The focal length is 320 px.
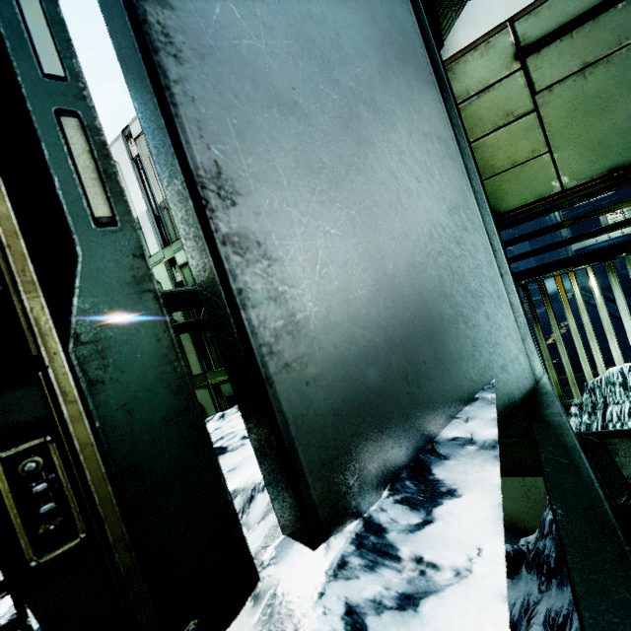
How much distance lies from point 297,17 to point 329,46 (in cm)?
15

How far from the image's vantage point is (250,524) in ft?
3.97

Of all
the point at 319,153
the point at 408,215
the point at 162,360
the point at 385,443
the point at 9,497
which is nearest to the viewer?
the point at 9,497

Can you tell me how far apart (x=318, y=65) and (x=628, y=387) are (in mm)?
2495

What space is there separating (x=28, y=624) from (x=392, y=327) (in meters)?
1.07

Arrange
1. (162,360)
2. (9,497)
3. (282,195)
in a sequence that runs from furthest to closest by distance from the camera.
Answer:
(282,195)
(162,360)
(9,497)

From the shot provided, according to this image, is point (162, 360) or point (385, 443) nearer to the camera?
point (162, 360)

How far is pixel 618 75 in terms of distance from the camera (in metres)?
2.82

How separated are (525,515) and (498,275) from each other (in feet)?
12.1

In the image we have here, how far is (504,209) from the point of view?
3.39 metres

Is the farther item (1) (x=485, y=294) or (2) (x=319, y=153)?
(1) (x=485, y=294)

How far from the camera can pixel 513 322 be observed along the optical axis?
1758 millimetres

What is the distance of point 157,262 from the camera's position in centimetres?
643

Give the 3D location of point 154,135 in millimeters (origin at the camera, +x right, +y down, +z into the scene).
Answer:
(-403, -450, 790)

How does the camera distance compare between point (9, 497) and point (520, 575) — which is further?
point (520, 575)

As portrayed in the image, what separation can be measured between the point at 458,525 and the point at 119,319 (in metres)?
0.91

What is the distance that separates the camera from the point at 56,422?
58 centimetres

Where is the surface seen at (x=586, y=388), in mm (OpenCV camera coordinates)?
(1892, 513, 2205)

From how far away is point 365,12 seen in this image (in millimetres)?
1412

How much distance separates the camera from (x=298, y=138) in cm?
99

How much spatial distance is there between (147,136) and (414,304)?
3.26ft

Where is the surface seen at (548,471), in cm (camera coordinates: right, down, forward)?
(84, 56, 113)

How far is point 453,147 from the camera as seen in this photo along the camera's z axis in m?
1.72
